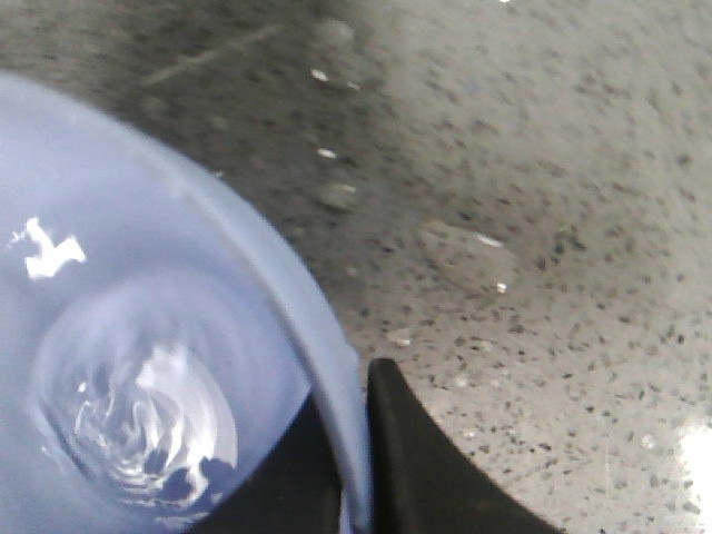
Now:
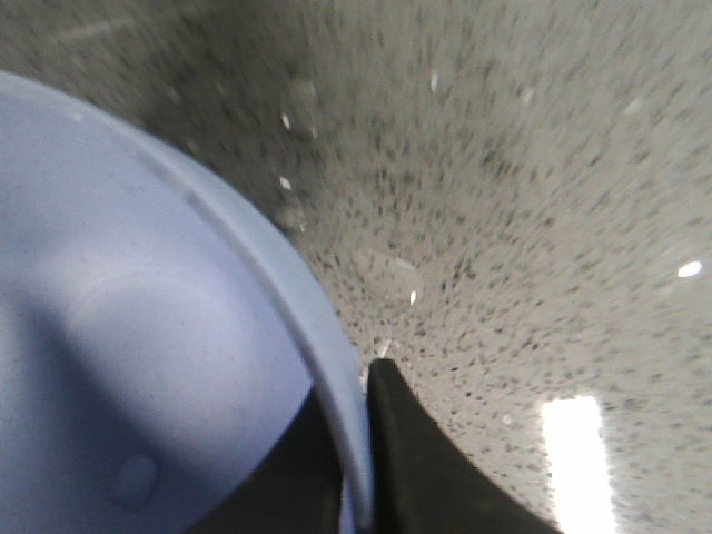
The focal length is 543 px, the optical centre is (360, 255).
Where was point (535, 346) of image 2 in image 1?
[680, 338]
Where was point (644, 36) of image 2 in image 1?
out of view
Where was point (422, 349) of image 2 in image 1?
[521, 351]
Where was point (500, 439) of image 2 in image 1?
[641, 470]
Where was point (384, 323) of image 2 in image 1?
[467, 319]
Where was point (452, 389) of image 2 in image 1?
[567, 403]
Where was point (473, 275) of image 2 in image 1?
[582, 246]
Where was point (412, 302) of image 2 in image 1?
[501, 288]
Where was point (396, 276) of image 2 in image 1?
[477, 256]
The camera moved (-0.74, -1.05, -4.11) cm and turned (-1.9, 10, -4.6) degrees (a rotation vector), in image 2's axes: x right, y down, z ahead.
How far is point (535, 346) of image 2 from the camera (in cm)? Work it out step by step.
Match in image 1: (680, 338)
Lens distortion: small
Corrected for the turn = (680, 338) rotated by (1.9, -10, 4.6) degrees = (556, 333)
Parallax in x = 556 − 535 = 21 px
Pixels from centre = 556 − 360 = 196 px
Depth = (focal length × move right − pixels from centre × move ahead) ÷ parallax = (543 × (-0.74) − 196 × (-4.11)) ÷ 21 = (-401.82 − (-805.56)) ÷ 21 = 403.74 ÷ 21 = 19.2 cm
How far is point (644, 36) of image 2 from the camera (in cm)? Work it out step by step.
Match in image 1: out of view, so can't triangulate
Depth ≈ 17.7 cm
